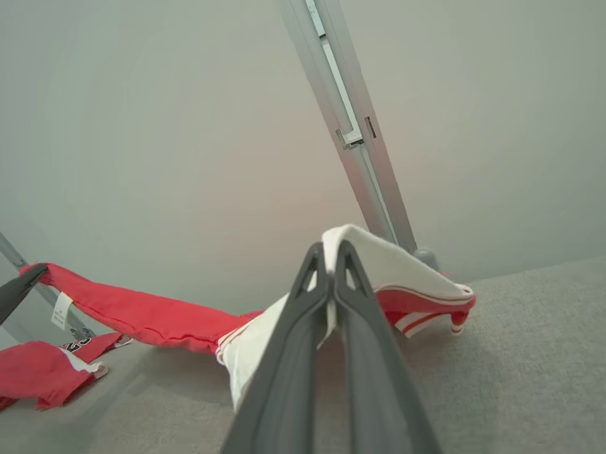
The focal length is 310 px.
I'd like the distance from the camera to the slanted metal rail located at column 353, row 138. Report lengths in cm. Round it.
Roughly 51 centimetres.
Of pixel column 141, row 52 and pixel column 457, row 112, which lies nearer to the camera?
pixel column 457, row 112
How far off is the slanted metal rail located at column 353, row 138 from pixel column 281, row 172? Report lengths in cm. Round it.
I get 14 centimetres.
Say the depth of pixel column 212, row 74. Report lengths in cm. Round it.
About 52 centimetres from the camera.
